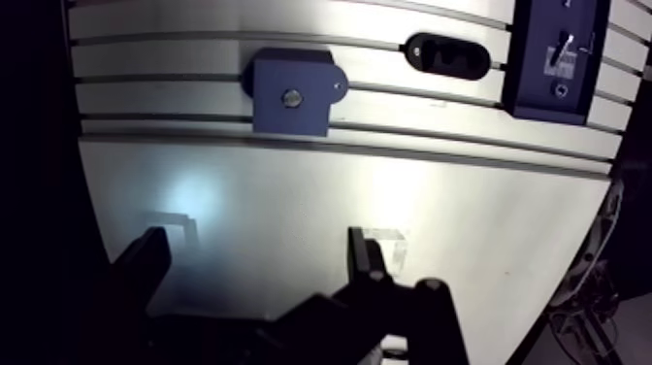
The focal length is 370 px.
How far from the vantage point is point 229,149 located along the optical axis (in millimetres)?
430

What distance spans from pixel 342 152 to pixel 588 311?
213.2 cm

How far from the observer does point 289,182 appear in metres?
0.458

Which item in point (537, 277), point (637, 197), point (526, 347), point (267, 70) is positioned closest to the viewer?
point (267, 70)

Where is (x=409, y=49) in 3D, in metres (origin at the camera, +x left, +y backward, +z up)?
(-0.096, -0.377, 0.155)

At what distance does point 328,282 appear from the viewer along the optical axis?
55.0 cm

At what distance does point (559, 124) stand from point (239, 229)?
46.7 cm

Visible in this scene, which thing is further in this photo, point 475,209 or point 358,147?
point 475,209

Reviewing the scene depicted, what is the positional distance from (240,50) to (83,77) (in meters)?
0.215

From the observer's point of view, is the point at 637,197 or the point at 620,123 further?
the point at 637,197

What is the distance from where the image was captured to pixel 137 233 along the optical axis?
19.44 inches

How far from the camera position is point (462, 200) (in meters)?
0.478

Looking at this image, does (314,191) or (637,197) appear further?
(637,197)

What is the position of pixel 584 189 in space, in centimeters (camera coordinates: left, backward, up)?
(-40.8, -47.4, 0.4)

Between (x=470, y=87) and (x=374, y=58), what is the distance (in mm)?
122

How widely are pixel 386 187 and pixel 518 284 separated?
1.088 ft

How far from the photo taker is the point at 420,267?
0.540 metres

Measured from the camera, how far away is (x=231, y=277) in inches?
21.21

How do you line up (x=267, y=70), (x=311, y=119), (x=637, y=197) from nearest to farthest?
(x=267, y=70), (x=311, y=119), (x=637, y=197)

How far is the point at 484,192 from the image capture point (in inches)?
18.62

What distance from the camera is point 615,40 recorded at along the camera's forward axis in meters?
0.363

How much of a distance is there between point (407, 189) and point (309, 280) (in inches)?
7.93

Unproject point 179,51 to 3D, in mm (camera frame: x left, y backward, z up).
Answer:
(162, -378, 159)
